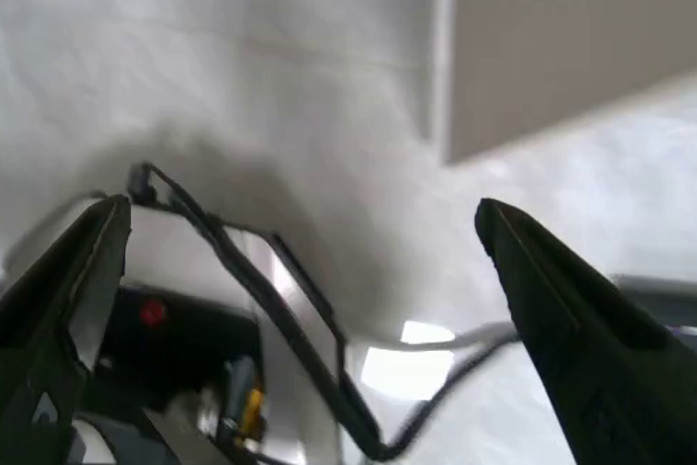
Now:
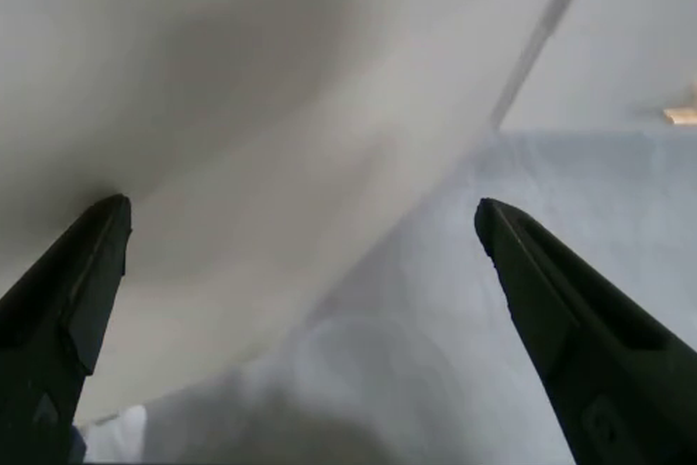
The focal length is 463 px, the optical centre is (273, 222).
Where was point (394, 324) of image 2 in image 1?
[347, 79]
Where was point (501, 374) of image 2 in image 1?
[429, 126]
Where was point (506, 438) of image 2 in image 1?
[422, 177]
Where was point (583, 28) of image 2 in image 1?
out of view
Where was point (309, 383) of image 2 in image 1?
[264, 125]
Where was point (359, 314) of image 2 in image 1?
[317, 69]
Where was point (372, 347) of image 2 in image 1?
[324, 97]
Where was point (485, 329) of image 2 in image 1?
[423, 88]
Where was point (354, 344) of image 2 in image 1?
[308, 94]
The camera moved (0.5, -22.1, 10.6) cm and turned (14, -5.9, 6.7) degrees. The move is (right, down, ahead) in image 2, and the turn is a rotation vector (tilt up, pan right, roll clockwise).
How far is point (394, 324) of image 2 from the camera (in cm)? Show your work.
In image 1: (347, 79)
Lens distortion: small
With the camera's turn undone = (347, 79) rotated by (-14, 5.9, -6.7) degrees = (382, 185)
Shift in y = 185 - 324 = -139 px
Pixels from centre = 185 - 222 = -37 px
Depth = (focal length * move down - pixels from centre * move ahead) / shift = (463 * (-22.1) - (-37) * 10.6) / (-139) = (-10232.3 - (-392.2)) / (-139) = -9840.1 / (-139) = 70.8 cm
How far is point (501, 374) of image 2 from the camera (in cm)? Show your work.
In image 1: (429, 126)
Lens distortion: small
With the camera's turn undone = (429, 126) rotated by (-14, 5.9, -6.7) degrees = (473, 218)
Shift in y = 218 - 374 = -156 px
Pixels from centre = 218 - 222 = -4 px
Depth = (focal length * move down - pixels from centre * move ahead) / shift = (463 * (-22.1) - (-4) * 10.6) / (-156) = (-10232.3 - (-42.4)) / (-156) = -10189.9 / (-156) = 65.3 cm
